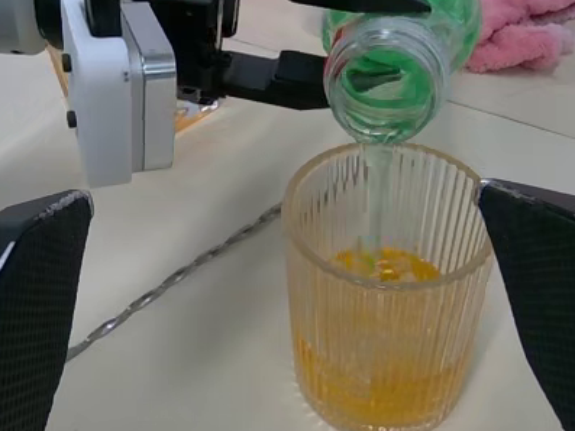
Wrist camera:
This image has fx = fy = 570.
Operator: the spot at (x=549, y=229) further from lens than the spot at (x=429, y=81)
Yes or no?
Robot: no
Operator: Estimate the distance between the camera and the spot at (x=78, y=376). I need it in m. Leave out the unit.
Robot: 0.251
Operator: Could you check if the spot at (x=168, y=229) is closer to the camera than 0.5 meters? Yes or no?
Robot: yes
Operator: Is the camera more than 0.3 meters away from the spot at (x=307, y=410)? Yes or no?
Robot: no
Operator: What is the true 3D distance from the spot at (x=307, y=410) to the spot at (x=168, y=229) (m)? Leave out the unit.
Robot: 0.127
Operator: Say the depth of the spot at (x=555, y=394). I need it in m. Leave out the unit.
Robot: 0.088
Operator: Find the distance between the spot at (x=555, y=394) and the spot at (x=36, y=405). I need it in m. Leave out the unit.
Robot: 0.073
